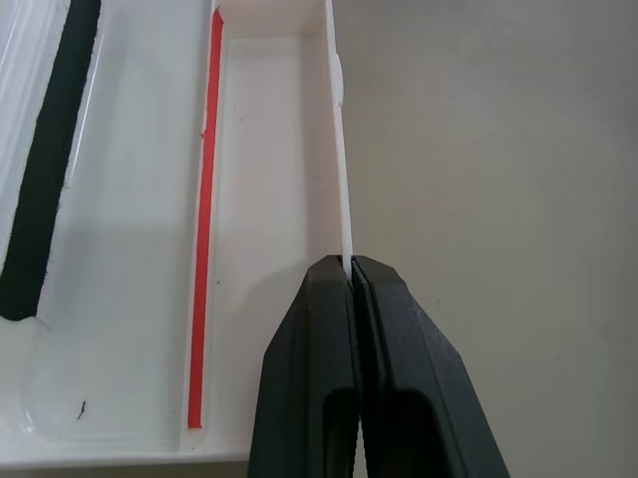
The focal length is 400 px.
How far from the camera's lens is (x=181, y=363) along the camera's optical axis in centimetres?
9.9

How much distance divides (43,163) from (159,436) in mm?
83

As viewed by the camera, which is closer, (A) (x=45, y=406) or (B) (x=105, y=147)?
(A) (x=45, y=406)

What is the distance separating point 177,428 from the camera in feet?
0.30

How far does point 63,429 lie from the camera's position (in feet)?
0.31

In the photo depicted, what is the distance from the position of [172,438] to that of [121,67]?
11.8 cm

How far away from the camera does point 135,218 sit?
11.5 cm

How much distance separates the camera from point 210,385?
9.7 cm

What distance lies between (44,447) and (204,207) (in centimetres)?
7.1

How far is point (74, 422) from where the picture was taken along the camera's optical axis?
94 mm

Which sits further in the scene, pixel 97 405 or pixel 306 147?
pixel 306 147

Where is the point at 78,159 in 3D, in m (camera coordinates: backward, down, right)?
(-0.119, -0.025, -0.074)

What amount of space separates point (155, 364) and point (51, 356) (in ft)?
0.09

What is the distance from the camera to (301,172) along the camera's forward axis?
12.5 centimetres

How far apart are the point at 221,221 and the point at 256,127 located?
0.118 feet

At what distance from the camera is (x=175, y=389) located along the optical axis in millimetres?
96

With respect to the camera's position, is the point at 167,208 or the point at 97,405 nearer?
the point at 97,405

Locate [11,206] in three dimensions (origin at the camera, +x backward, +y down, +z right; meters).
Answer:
(-0.104, -0.009, -0.082)

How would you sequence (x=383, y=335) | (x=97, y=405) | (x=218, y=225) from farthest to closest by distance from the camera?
(x=218, y=225) > (x=97, y=405) > (x=383, y=335)

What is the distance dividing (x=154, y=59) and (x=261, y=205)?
0.224 ft

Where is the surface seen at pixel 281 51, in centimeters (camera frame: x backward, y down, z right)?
(-14.3, -7.0, -1.4)

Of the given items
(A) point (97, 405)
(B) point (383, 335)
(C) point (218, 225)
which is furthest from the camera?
(C) point (218, 225)

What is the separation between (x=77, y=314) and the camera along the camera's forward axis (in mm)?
104
